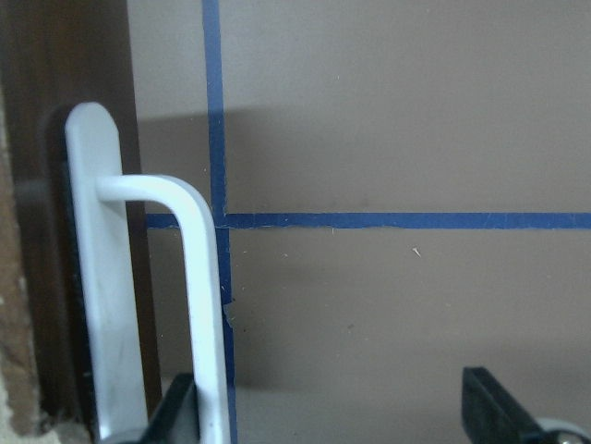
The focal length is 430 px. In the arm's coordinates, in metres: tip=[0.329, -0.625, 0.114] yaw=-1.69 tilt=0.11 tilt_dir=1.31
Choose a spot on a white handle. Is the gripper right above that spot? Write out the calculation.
White handle: at (199, 304)
Spot straight below the gripper: (336, 300)
Error right in the image ≈ -0.040 m
Error up in the image ≈ 0.037 m
Image right, in the arm's axes = (cos(yaw), sin(yaw)) = (cos(-1.69), sin(-1.69)) = (-0.119, -0.993)
Image up, in the arm's axes = (-sin(yaw), cos(yaw)) = (0.993, -0.119)
Move = error right × image right + error up × image up = -0.040 × (-0.119, -0.993) + 0.037 × (0.993, -0.119) = (0.042, 0.035) m
Goal = tip + move = (0.329, -0.625) + (0.042, 0.035) = (0.371, -0.590) m
Length of the move = √(0.042² + 0.035²) = 0.055 m
Lined up (within 0.02 m)? 0.055 ≥ 0.02, so no
